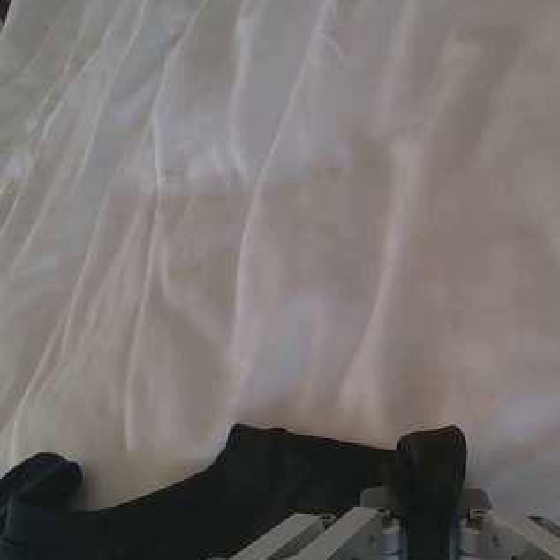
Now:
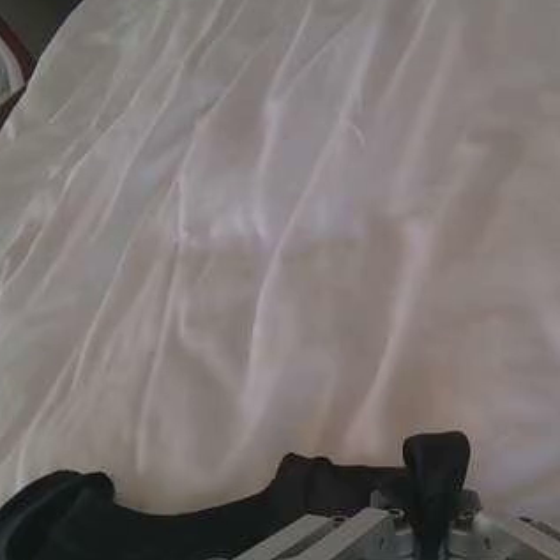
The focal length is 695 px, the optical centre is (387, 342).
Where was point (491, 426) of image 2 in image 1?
[501, 371]
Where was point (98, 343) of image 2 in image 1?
[83, 304]
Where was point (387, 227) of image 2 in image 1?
[373, 149]
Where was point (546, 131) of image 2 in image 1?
[546, 19]
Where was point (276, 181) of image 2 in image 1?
[252, 110]
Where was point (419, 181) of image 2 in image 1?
[405, 93]
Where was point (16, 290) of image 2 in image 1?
[1, 255]
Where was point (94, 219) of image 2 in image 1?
[71, 172]
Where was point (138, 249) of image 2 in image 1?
[117, 200]
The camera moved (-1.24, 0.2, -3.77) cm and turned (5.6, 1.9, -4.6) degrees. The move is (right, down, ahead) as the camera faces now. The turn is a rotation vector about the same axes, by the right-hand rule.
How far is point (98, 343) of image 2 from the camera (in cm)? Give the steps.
Same point in image 1: (83, 304)
Lens distortion: small
Without the rotation = (83, 304) rotated by (-5.6, -1.9, 4.6) degrees = (57, 346)
Disparity in x = 57 - 98 = -41 px
Pixels from centre = 57 - 387 = -330 px
Depth = (focal length · move right - pixels from centre · move ahead) / disparity = (695 · (-1.24) - (-330) · (-3.77)) / (-41) = (-861.8 - 1244.1) / (-41) = -2105.9 / (-41) = 51.4 cm
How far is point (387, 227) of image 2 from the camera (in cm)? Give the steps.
Same point in image 1: (373, 149)
Lens distortion: small
Without the rotation = (373, 149) rotated by (-5.6, -1.9, 4.6) degrees = (363, 219)
Disparity in x = 363 - 387 = -24 px
Pixels from centre = 363 - 387 = -24 px
Depth = (focal length · move right - pixels from centre · move ahead) / disparity = (695 · (-1.24) - (-24) · (-3.77)) / (-24) = (-861.8 - 90.48) / (-24) = -952.28 / (-24) = 39.7 cm
